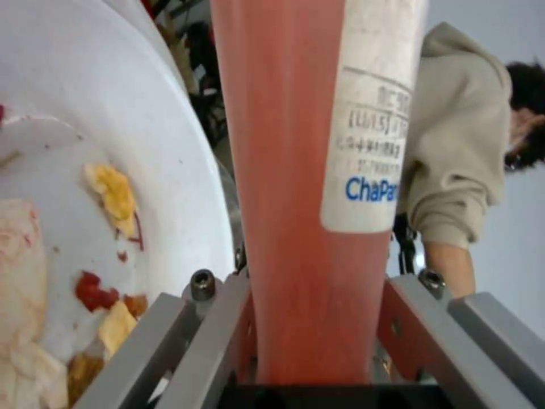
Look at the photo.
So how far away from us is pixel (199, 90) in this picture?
Approximately 2.08 m.

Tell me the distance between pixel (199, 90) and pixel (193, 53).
Approximately 0.22 m.

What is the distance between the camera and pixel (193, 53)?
Approximately 1.92 m.

